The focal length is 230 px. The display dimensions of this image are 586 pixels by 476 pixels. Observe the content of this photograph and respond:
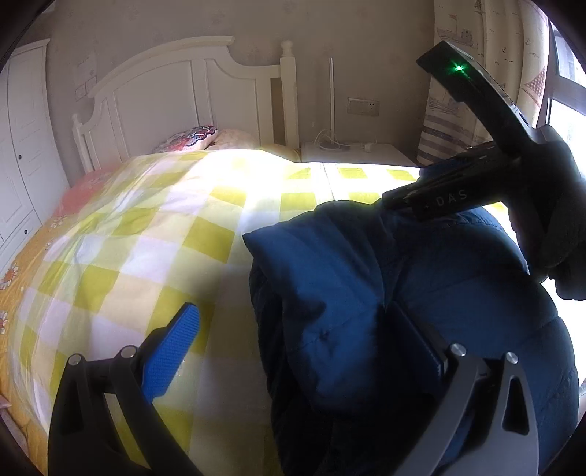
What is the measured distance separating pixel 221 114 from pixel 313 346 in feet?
3.962

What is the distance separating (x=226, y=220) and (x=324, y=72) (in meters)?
1.045

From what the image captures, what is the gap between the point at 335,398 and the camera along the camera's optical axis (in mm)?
76

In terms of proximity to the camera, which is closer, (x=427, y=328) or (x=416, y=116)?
(x=427, y=328)

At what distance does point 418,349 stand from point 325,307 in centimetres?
4.7

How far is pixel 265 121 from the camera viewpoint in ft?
3.373

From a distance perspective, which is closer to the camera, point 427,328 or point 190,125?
point 427,328

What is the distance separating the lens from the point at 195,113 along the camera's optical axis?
0.985 m

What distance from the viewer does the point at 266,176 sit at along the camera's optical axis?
39.6 centimetres

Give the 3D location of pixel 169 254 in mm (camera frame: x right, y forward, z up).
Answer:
(-124, 200, -14)

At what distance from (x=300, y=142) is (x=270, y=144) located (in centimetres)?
16.2

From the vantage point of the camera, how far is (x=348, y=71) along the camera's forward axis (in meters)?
0.873

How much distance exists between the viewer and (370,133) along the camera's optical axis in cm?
107.6

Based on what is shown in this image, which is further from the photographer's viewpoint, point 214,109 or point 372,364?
point 214,109

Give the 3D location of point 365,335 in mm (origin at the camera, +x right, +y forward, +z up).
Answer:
(34, 97, -46)

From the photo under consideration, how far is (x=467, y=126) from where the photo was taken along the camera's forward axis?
632 millimetres

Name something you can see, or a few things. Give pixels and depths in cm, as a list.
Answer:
- curtain (442, 117): 71.1 cm
- dark blue padded jacket (366, 293): 11.3 cm
- yellow checked bedcover (154, 234): 21.0 cm
- white headboard (183, 95): 91.7 cm

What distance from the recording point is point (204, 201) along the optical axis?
0.932ft
